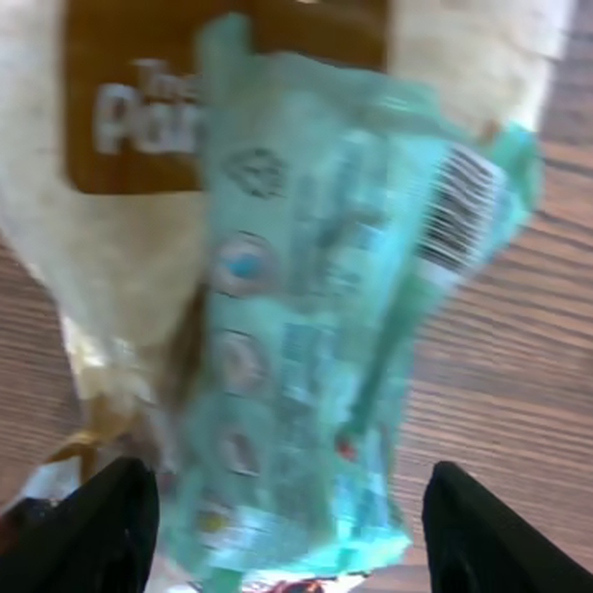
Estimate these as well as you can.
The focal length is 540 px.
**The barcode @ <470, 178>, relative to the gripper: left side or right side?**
Right

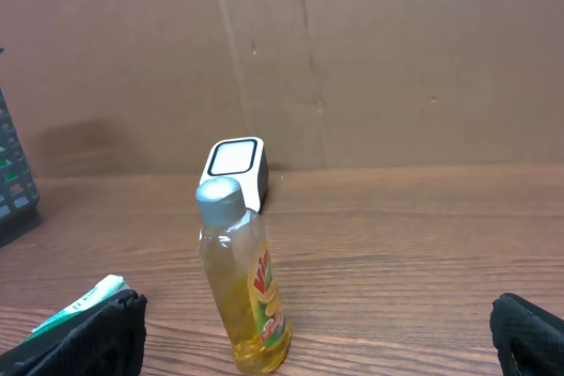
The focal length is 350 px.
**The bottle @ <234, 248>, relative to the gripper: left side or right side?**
Left

